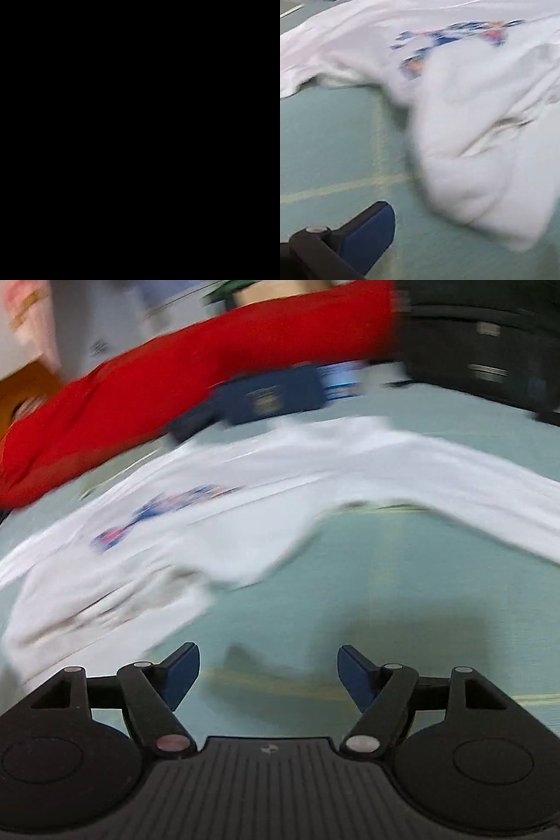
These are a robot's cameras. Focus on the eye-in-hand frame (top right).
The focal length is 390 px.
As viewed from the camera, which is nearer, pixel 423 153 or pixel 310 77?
pixel 423 153

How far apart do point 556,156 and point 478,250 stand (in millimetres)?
94

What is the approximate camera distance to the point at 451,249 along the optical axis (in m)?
0.223

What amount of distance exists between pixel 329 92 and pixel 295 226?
0.494ft

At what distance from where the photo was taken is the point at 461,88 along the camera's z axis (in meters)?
0.240

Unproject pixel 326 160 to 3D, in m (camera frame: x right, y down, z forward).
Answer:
(-0.073, 0.016, 0.295)

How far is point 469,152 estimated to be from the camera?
0.745 feet

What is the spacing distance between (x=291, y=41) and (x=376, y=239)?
1.318ft

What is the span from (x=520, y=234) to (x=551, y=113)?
11.9cm

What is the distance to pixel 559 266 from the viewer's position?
0.203 m

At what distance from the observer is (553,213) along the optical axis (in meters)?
0.231

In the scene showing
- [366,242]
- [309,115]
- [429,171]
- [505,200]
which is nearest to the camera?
[366,242]

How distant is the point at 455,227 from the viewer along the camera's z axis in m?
0.235

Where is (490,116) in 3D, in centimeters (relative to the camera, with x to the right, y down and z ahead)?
(4.4, -1.4, 23.8)

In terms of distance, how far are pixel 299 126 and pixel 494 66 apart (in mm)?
176

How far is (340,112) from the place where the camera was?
338 mm

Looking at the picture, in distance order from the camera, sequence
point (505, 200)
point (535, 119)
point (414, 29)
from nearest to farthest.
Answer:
point (505, 200) < point (535, 119) < point (414, 29)

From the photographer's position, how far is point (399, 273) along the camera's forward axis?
8.50 inches

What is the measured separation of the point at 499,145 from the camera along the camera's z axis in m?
0.260

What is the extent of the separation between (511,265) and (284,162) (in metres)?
0.190

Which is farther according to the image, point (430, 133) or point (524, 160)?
point (524, 160)

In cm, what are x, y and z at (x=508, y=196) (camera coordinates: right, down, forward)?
(5.6, 3.7, 24.4)

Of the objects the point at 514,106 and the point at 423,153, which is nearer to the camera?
the point at 423,153
